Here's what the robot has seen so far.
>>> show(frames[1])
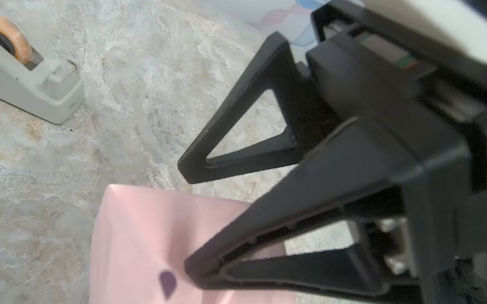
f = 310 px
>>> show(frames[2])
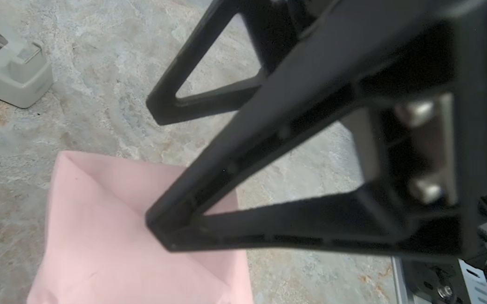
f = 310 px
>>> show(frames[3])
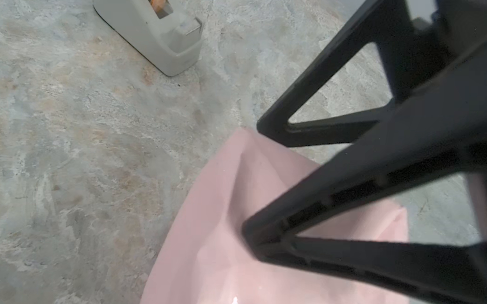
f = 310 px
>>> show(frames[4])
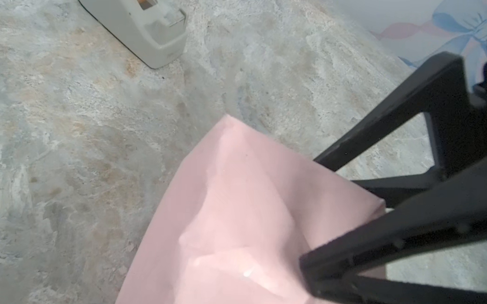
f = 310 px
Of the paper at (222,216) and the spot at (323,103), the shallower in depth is the paper at (222,216).
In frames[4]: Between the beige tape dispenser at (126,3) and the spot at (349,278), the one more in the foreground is the spot at (349,278).
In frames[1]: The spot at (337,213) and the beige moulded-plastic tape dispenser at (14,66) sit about 29.2cm from each other.
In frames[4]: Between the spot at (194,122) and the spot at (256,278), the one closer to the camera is the spot at (256,278).
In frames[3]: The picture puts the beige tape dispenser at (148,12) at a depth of 29.0cm.
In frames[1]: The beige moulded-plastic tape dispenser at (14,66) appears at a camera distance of 25.0cm.
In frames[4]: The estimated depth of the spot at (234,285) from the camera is 10.1cm.
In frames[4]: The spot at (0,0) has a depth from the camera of 26.0cm.
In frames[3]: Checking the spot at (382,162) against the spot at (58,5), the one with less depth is the spot at (382,162).
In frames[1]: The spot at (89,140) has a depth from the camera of 28.7cm.
